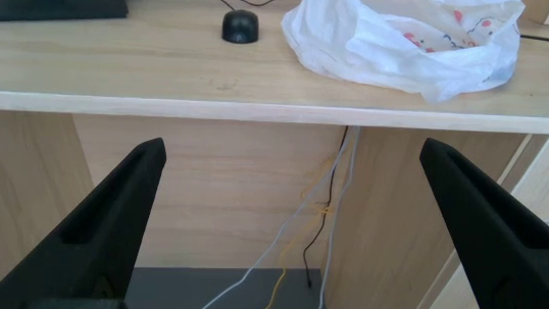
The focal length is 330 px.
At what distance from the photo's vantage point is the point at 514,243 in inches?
3.25

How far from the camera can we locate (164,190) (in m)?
0.959

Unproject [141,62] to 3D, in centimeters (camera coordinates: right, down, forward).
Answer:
(-15.0, -10.2, 36.8)

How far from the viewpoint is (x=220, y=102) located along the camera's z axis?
31.4 centimetres

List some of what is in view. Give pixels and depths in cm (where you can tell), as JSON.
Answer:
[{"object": "bag", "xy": [405, 23]}, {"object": "mouse", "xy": [241, 27], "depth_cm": 43.0}]

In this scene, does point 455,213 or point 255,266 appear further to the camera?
point 255,266

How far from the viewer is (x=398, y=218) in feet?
2.068

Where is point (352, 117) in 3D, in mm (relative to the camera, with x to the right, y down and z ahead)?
(74, -35, 324)

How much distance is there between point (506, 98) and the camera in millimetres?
352

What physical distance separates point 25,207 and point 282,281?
2.584 feet

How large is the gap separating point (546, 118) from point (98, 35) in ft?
1.696

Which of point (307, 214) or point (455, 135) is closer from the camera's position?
point (455, 135)

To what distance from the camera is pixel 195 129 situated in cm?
82.7

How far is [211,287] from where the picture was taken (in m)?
1.103

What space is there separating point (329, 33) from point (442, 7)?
0.234 m

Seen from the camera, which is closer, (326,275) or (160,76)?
(160,76)

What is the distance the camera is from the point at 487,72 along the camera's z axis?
33.3cm

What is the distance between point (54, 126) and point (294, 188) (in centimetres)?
61.2
